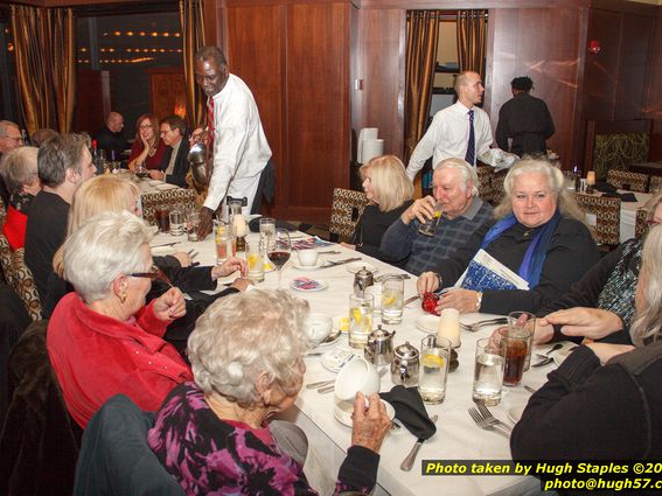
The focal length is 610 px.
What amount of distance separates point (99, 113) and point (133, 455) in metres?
9.71

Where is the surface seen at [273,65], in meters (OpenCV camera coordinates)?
(-0.69, -2.20, 7.29)

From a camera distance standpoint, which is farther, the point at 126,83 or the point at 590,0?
the point at 126,83

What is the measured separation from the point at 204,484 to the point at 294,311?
1.38 feet

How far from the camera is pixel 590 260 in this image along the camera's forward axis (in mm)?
2586

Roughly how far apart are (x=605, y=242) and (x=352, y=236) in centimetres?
182

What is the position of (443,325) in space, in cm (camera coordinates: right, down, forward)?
(38, 26, 205)

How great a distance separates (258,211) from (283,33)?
318 cm

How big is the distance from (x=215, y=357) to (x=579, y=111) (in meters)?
7.98

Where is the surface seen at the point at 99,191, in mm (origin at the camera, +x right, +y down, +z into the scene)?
(-1003, -243, 2602)

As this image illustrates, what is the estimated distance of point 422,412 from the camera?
5.17ft

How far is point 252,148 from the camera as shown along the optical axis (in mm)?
4588

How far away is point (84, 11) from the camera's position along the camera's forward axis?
26.9 feet

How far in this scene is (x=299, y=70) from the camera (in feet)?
24.0

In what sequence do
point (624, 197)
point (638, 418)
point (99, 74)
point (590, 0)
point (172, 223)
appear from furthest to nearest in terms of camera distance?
point (99, 74) > point (590, 0) > point (624, 197) > point (172, 223) > point (638, 418)

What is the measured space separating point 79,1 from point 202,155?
449 centimetres

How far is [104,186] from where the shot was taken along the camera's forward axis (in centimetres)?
263

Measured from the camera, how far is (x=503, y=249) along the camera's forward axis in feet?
9.17

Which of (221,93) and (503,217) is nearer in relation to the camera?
(503,217)

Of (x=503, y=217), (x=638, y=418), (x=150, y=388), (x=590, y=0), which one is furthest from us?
(x=590, y=0)

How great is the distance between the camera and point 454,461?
1.45 m

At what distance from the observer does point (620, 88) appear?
28.7ft

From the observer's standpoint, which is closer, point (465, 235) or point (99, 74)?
point (465, 235)
